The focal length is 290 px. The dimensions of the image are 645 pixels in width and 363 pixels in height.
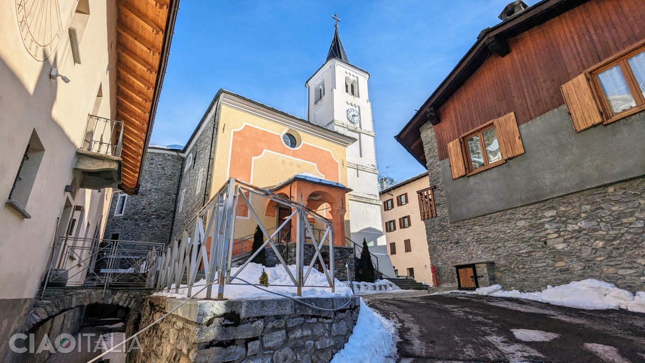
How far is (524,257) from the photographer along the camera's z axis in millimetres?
7605

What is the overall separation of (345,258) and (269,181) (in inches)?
227

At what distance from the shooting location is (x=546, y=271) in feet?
23.4

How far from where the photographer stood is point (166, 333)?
3.54 m

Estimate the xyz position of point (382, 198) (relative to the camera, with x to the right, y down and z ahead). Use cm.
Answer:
(600, 165, 2923)

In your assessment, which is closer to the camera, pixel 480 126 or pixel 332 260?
pixel 332 260

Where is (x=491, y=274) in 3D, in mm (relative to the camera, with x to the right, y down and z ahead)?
(4735, 2605, 8258)

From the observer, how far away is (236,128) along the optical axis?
15.1m

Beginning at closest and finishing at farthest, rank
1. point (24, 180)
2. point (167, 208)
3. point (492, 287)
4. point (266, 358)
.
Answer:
point (266, 358) < point (24, 180) < point (492, 287) < point (167, 208)

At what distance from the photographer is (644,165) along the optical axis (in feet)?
19.1

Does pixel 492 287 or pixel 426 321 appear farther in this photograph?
pixel 492 287

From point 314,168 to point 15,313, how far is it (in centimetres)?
1432

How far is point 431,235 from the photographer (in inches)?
407

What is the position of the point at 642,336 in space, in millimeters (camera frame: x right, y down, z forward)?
(4269, 2072, 3932)

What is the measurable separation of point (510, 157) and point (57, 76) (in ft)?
32.0

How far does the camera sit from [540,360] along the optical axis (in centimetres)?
332

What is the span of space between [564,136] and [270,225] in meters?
11.5

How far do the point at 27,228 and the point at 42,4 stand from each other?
2.87 m

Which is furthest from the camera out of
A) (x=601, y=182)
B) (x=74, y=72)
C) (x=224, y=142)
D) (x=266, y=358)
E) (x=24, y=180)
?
(x=224, y=142)

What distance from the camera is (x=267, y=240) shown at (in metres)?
3.30

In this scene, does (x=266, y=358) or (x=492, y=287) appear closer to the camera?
(x=266, y=358)

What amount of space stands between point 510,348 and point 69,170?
750cm

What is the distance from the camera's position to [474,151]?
9430 mm
